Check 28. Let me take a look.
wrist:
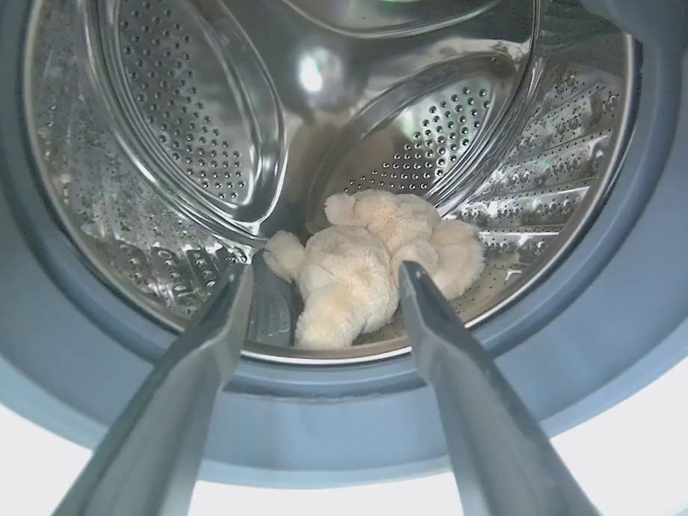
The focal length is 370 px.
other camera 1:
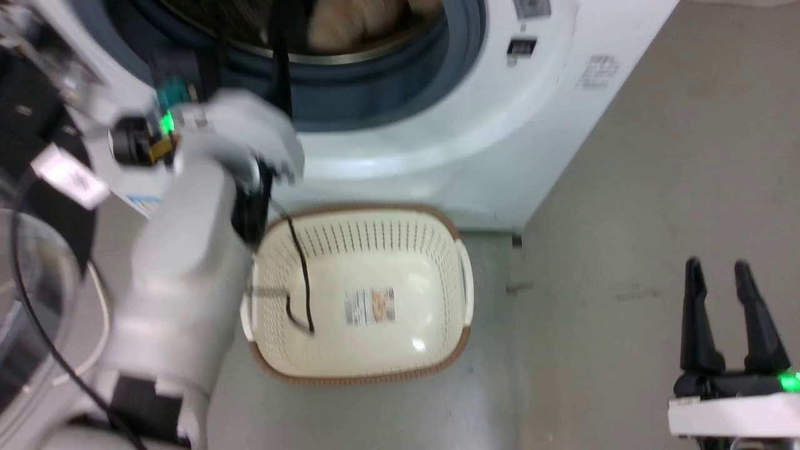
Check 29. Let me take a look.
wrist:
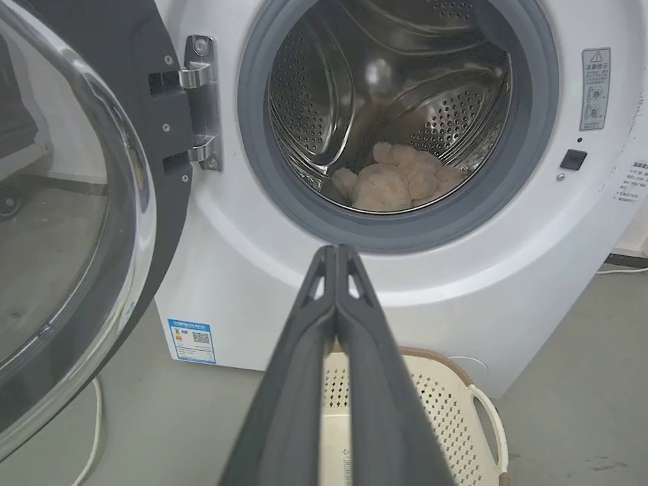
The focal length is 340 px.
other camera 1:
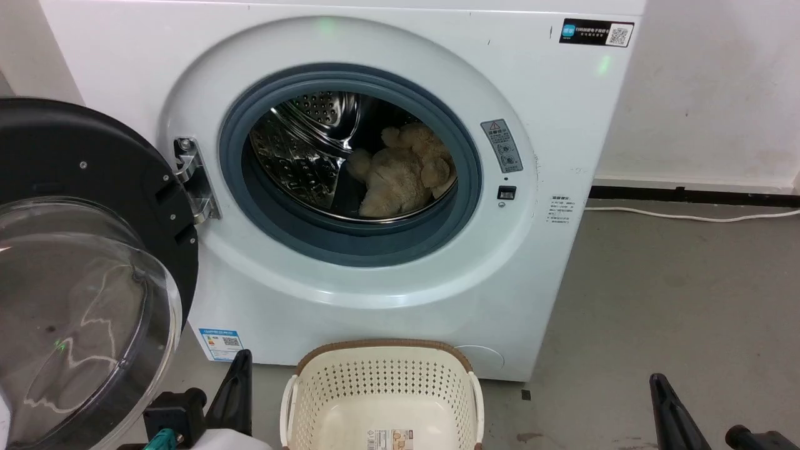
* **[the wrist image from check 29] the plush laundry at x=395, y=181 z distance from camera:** 62.0 centimeters.
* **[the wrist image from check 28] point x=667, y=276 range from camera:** 17.8 centimeters.
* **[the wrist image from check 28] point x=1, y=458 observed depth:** 18.5 centimeters.
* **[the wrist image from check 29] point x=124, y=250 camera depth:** 26.3 centimeters.
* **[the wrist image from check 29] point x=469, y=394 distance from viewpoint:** 48.1 centimeters.
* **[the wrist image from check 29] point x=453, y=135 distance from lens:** 71.9 centimeters.
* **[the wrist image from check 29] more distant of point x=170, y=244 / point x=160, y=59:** Point x=170, y=244.
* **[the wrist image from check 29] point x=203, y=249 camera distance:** 45.5 centimeters.
